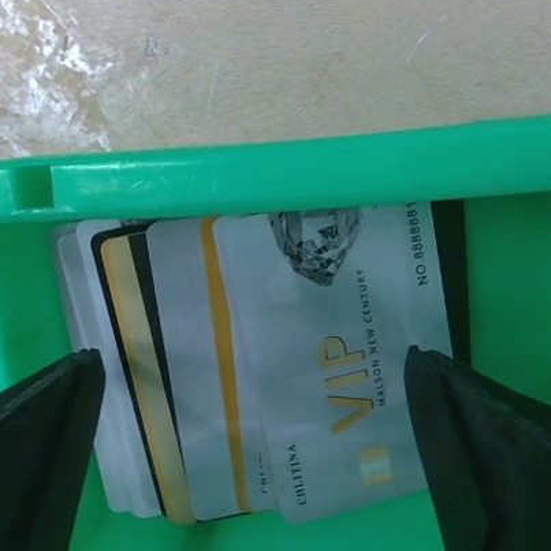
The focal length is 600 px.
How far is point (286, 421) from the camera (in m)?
0.16
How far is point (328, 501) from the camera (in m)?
0.16
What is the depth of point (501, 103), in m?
0.16
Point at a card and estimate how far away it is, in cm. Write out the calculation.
Pixel: (330, 271)
Endpoints: (252, 372), (447, 332)
Size in pixels = √((447 − 252)² + (372 − 332)²) = 199 px
True size ≈ 5.2 cm
Distance = focal length × true size ÷ size in pixels = 600 × 5.2 ÷ 199 = 15.7 cm
